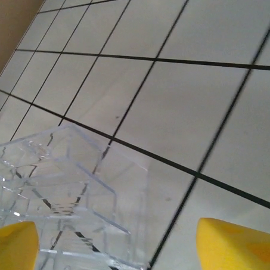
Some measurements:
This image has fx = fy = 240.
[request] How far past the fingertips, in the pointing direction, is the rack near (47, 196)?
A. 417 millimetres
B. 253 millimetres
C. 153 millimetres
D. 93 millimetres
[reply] C. 153 millimetres
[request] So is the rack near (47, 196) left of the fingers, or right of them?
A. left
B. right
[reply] A. left
